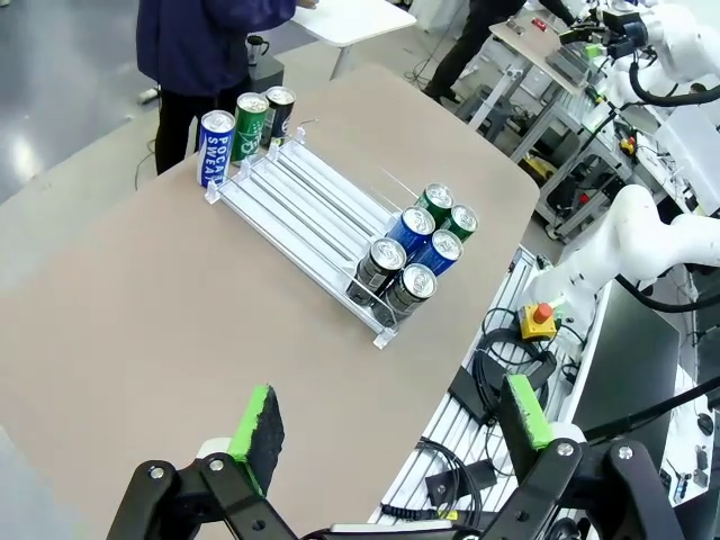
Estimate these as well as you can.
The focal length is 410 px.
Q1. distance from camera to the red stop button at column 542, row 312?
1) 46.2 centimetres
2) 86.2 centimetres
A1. 2)

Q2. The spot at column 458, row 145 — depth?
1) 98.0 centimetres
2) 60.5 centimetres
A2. 1)

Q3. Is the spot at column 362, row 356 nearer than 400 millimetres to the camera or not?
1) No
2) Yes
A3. 1)

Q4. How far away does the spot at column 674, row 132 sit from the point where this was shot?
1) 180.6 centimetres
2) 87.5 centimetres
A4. 1)

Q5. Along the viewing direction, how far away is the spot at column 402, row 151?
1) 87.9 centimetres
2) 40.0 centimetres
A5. 1)

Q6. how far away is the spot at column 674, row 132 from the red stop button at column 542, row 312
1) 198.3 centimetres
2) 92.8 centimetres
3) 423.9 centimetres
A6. 1)

